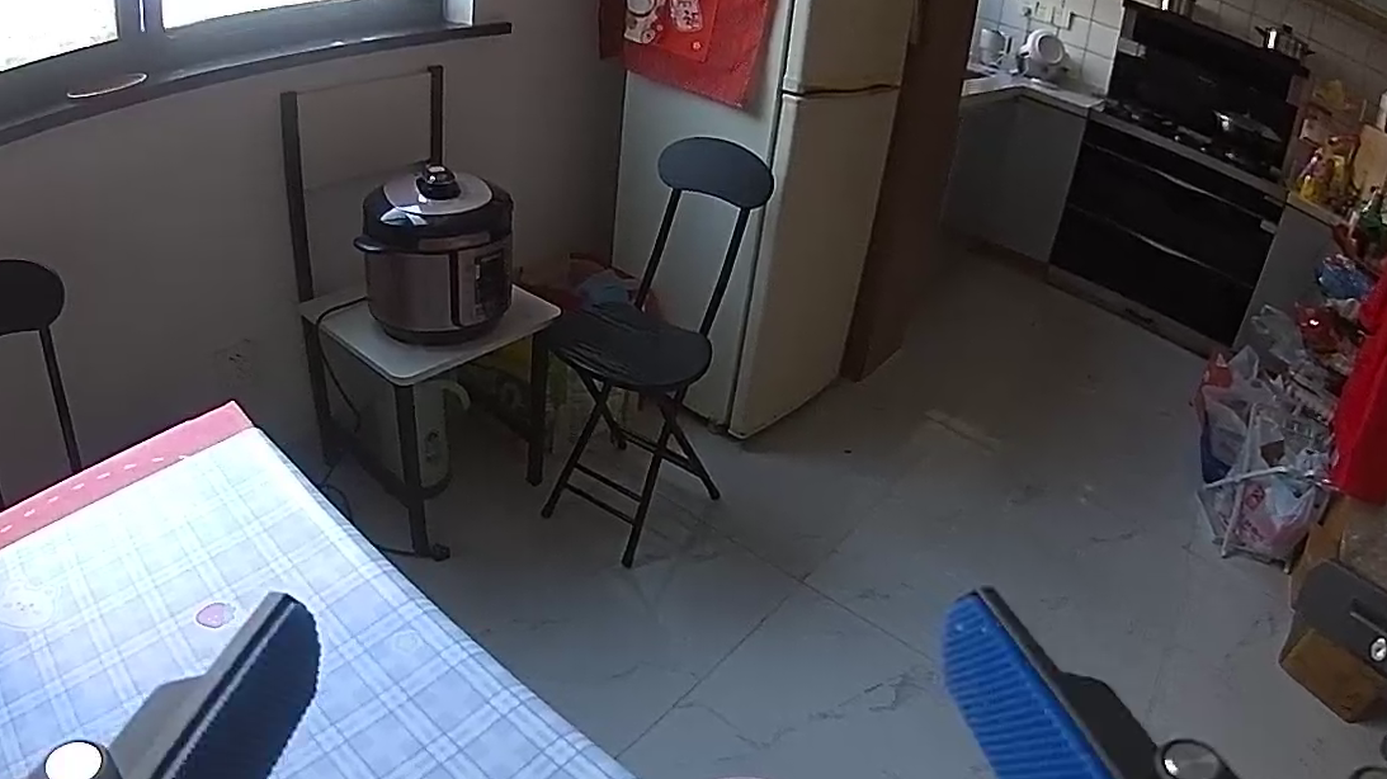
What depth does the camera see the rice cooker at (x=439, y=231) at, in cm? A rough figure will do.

124 centimeters

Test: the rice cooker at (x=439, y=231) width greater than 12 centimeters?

yes

